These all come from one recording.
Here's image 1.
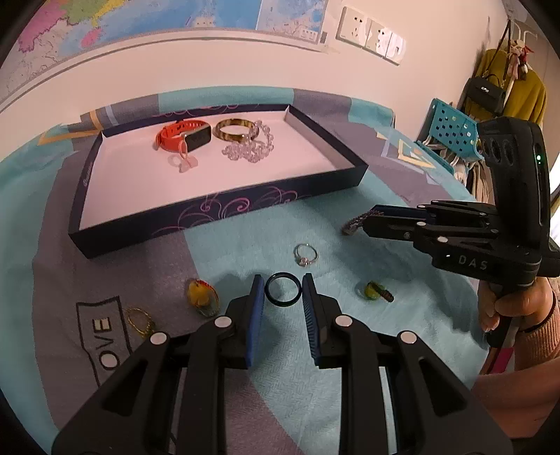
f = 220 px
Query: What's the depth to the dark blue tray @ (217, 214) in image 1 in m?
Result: ~0.167 m.
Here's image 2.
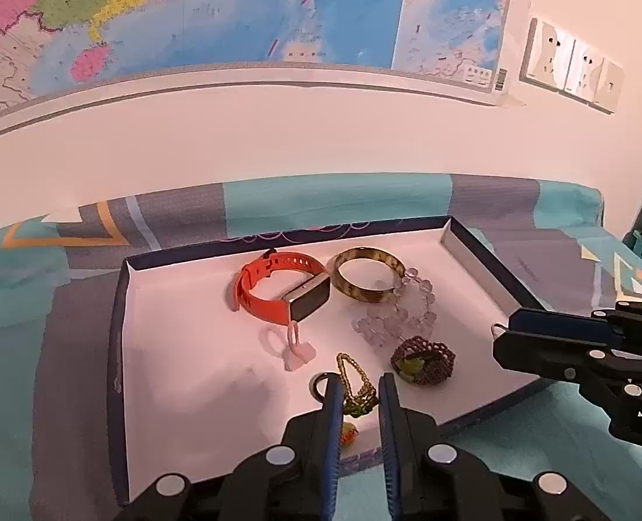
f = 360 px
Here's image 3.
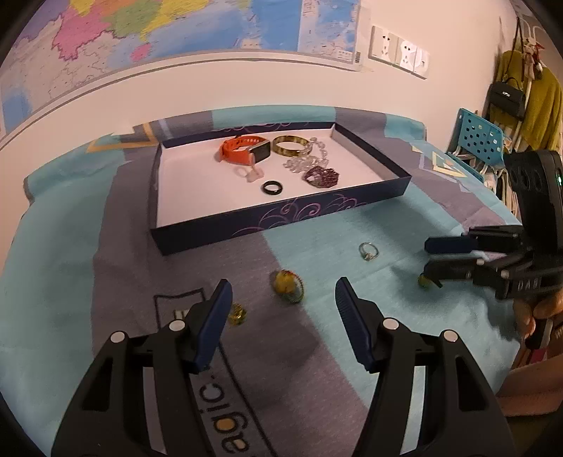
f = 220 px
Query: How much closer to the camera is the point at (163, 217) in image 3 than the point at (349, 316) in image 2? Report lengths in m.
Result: 0.064 m.
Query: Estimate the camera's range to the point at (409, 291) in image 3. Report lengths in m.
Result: ~0.158 m.
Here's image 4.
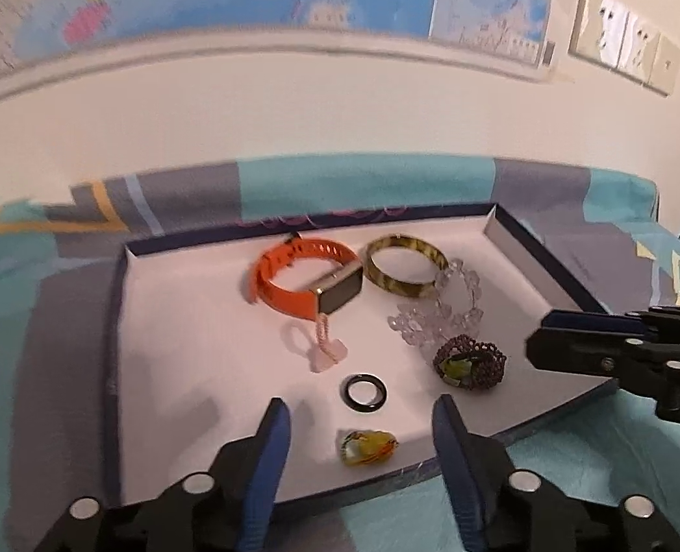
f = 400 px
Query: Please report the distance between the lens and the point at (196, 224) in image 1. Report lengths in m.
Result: ~0.164 m.
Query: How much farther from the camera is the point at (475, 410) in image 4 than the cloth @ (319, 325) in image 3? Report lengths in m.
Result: 0.061 m.
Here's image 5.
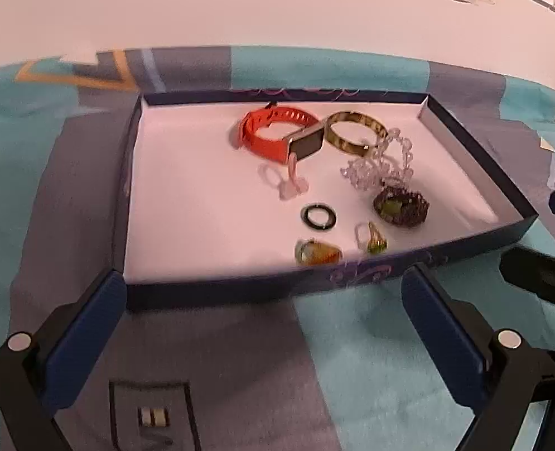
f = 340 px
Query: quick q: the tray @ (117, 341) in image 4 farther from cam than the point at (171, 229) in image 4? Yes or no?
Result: No.
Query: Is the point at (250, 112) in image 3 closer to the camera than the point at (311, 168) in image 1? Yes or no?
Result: No.
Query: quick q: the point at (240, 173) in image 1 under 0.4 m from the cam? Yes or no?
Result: Yes.
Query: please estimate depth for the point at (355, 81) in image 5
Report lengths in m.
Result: ~0.364 m.
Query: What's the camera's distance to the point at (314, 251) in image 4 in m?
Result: ~0.281 m.
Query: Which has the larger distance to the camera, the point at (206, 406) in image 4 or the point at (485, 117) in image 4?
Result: The point at (485, 117) in image 4.
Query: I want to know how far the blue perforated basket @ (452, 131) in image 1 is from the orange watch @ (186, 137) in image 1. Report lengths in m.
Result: ~0.907 m.
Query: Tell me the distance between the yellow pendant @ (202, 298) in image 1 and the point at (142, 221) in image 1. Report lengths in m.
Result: ~0.070 m.
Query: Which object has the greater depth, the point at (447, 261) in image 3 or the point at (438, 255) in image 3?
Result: The point at (438, 255) in image 3.
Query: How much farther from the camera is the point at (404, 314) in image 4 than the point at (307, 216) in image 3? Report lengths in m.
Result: 0.041 m.
